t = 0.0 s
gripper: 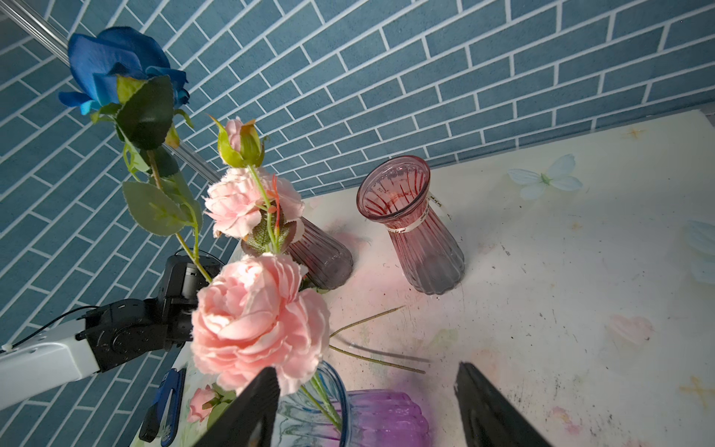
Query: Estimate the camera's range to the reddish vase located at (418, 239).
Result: 34.7cm
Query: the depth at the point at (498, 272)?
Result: 41.5cm
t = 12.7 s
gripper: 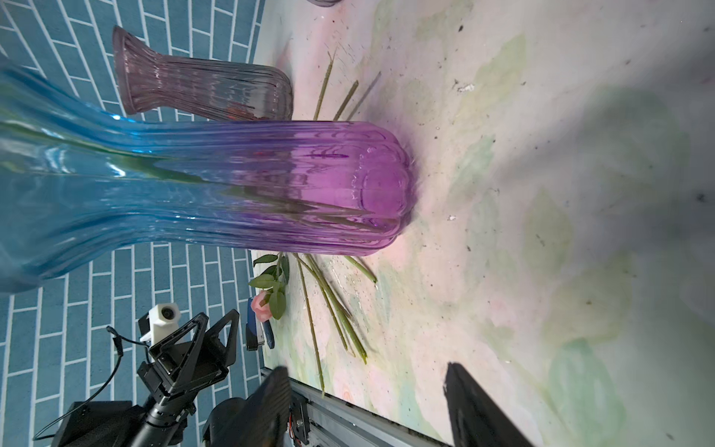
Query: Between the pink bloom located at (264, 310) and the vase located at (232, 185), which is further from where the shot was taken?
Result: the pink bloom
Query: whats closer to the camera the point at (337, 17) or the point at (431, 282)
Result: the point at (431, 282)
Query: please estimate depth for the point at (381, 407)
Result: 26.3cm
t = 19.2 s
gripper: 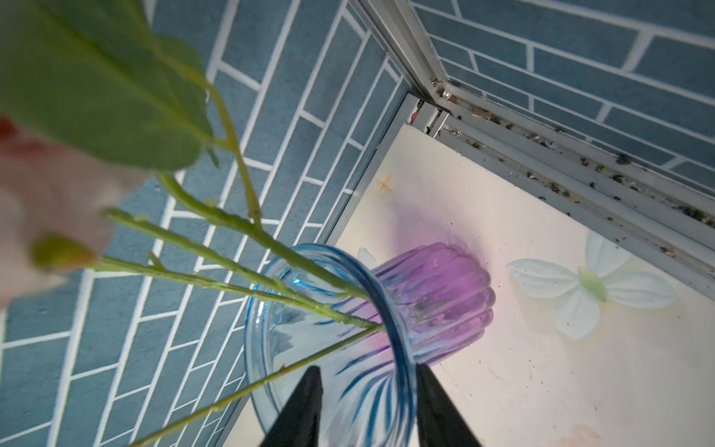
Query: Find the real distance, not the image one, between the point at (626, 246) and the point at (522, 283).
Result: 8.7cm
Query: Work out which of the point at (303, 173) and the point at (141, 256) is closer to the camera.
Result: the point at (141, 256)
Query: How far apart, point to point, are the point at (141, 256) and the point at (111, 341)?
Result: 10.3cm
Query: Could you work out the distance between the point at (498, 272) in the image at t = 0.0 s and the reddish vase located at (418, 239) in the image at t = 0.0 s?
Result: 17.0cm
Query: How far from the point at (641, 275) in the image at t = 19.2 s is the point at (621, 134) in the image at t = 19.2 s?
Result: 11.8cm
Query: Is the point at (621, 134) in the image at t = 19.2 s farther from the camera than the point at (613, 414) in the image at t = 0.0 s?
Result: nope
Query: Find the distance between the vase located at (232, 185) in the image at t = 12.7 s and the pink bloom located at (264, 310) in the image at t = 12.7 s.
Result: 42.9cm
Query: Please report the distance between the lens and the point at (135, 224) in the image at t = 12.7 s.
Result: 14.3cm
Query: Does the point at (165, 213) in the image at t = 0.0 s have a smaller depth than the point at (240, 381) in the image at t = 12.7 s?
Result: yep
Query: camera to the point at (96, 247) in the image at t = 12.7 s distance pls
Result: 13.7cm
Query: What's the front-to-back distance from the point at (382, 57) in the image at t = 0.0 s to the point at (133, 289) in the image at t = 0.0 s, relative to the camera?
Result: 21.4cm
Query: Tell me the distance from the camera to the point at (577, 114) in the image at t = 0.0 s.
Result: 47.4cm
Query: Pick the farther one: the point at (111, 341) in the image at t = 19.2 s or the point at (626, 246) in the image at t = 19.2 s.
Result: the point at (111, 341) in the image at t = 19.2 s
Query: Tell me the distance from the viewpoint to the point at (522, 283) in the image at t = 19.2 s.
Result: 26.0cm
